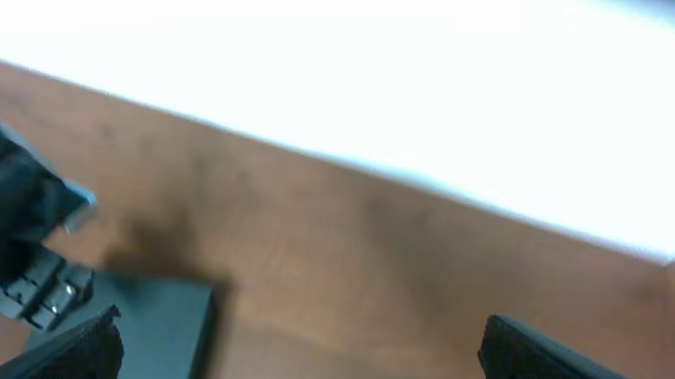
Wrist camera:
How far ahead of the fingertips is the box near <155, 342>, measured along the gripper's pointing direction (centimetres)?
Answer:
28.0 cm along the approach axis.
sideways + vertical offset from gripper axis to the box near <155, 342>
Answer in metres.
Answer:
Go 0.177 m left and 0.273 m down.
